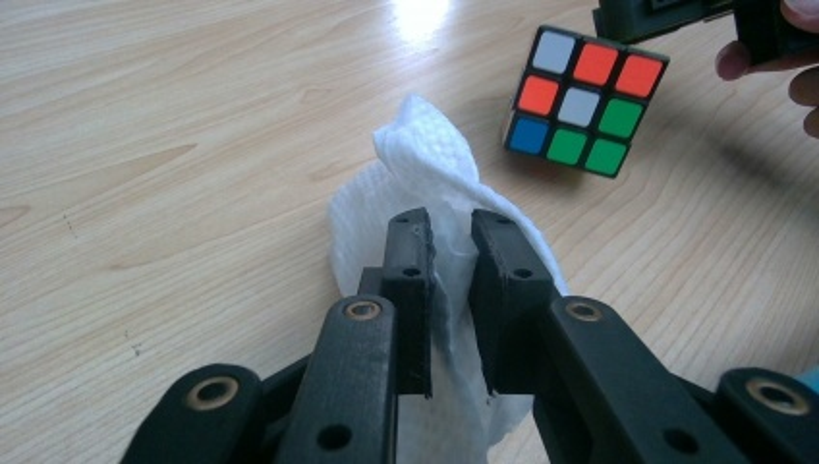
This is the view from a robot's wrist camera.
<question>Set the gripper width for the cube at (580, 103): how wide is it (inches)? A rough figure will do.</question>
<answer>around 2 in</answer>
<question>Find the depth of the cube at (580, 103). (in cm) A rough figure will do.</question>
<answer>around 19 cm</answer>
